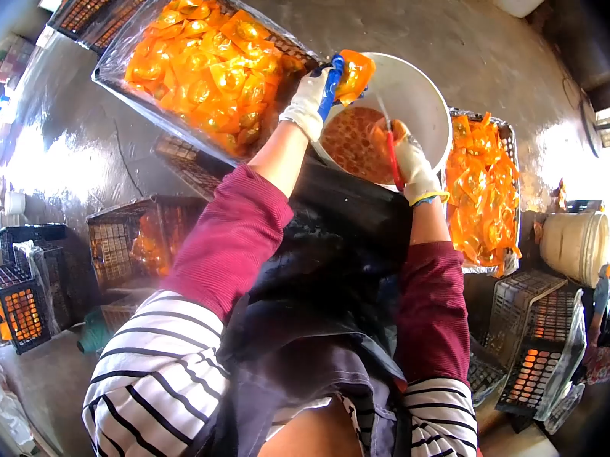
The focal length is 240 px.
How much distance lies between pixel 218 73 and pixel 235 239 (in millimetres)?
386

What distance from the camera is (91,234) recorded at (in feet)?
2.076

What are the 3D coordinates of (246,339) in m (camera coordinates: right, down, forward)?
(-0.051, 0.101, 0.190)

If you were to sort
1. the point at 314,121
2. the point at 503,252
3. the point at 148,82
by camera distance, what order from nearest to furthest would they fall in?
the point at 314,121 → the point at 148,82 → the point at 503,252

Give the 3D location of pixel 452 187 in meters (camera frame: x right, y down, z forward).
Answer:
(0.381, -0.102, 0.513)

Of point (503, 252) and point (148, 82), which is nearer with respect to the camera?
point (148, 82)

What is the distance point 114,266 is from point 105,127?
77.9 centimetres

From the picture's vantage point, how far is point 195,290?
0.187 m

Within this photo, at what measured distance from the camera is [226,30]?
0.364 m

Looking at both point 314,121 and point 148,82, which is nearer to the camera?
point 314,121

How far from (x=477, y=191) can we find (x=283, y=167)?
1.644 ft

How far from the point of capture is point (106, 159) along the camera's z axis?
83.1cm

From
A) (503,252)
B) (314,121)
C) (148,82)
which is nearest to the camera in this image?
(314,121)

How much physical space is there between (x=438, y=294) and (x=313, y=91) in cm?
32.5

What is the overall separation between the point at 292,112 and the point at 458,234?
0.523m

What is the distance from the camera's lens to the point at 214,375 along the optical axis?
0.141m

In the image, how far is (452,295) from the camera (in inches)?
10.07

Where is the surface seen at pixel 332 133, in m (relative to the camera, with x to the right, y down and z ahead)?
(0.087, -0.293, 0.681)

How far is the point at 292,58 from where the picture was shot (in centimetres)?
44.9

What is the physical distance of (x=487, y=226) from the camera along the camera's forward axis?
0.509 m

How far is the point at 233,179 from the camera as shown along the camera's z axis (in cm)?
28.2

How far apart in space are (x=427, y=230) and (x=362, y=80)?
0.817 ft
